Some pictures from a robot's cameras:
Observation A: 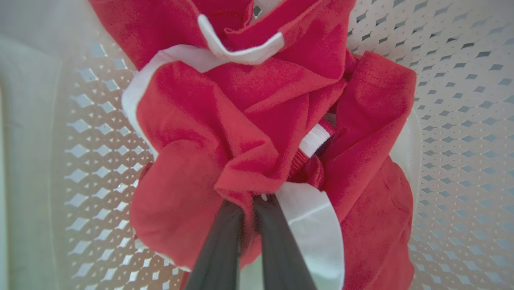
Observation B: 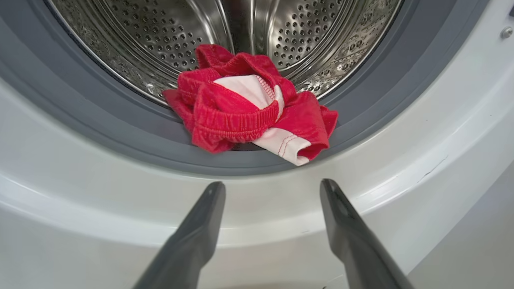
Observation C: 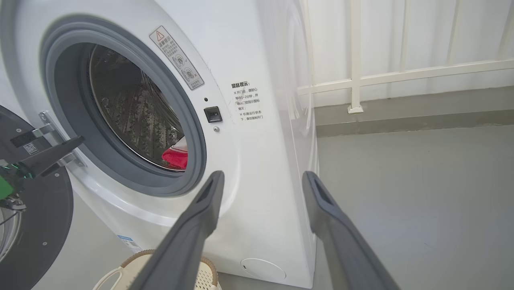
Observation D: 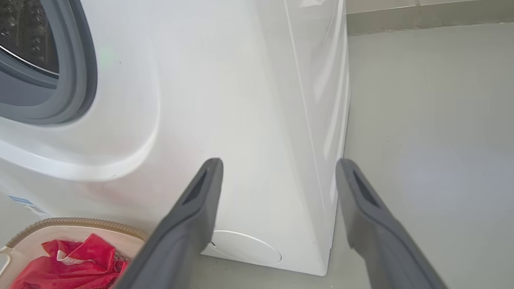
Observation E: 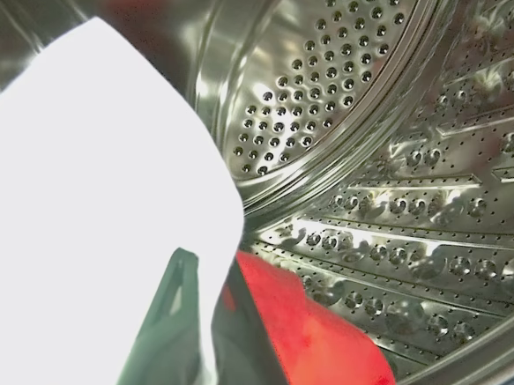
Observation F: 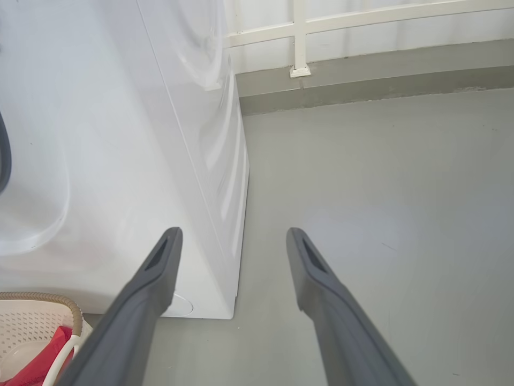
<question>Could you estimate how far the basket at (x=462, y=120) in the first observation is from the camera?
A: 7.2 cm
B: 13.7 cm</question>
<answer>B</answer>
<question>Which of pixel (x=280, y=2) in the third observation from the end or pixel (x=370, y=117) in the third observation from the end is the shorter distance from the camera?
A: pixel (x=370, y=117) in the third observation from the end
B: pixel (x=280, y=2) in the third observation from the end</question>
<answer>B</answer>
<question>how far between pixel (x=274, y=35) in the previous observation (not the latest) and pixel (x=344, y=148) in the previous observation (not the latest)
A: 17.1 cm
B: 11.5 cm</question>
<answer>B</answer>
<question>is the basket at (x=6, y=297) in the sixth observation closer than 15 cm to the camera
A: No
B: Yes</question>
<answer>A</answer>
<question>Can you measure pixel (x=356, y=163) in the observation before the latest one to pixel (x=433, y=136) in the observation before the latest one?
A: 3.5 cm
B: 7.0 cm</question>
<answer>B</answer>
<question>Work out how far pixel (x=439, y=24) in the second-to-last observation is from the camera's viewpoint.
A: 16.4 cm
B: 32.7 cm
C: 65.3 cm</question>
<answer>B</answer>
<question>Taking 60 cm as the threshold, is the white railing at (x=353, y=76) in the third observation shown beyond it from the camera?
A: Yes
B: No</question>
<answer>A</answer>
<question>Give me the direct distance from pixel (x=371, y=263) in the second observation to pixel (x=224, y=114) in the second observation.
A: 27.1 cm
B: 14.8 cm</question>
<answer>B</answer>
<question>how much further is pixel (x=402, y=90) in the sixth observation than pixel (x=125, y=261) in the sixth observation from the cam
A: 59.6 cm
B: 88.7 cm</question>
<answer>A</answer>
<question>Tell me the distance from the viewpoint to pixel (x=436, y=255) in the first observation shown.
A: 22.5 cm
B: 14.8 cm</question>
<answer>B</answer>
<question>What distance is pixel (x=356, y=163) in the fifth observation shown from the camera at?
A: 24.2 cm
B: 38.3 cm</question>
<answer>B</answer>
